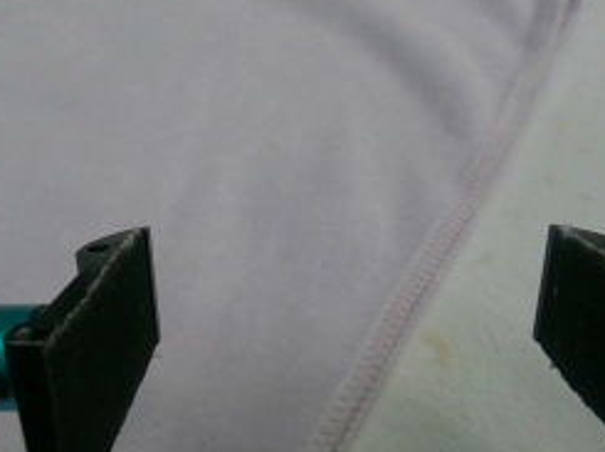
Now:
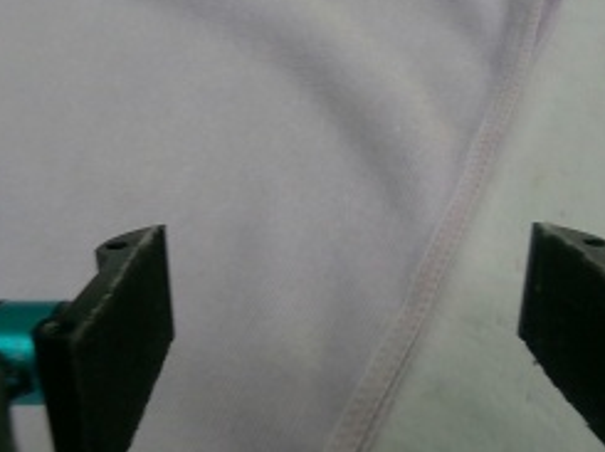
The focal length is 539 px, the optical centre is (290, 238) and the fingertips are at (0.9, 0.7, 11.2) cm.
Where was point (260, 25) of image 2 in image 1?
[332, 5]
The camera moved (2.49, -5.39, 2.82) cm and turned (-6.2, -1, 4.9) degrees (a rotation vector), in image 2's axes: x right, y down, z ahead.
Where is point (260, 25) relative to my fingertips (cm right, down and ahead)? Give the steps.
In image 1: (332, 5)
Lens distortion: small
With the camera's turn undone = (332, 5) rotated by (6.2, 1, -4.9) degrees = (320, -72)
Parallax in y = -72 − 25 = -97 px
Pixels from centre = -72 − 238 = -310 px
Depth = (focal length × move down − pixels from centre × move ahead) ÷ parallax = (539 × (-5.39) − (-310) × 2.82) ÷ (-97) = (-2905.21 − (-874.2)) ÷ (-97) = -2031.01 ÷ (-97) = 20.9 cm
Right of the camera = (x − centre x) × depth ÷ focal length = (260 − 290) × 20.9 ÷ 539 = -1.2 cm
Down from the camera = (y − centre y) × depth ÷ focal length = (25 − 238) × 20.9 ÷ 539 = -8.3 cm
From the fingertips = (right, down, depth) − fingertips = (-1.2, -8.3, 20.9) − (0.9, 0.7, 11.2) = (-2.1, -9.0, 9.7) cm
Between the fingers? no
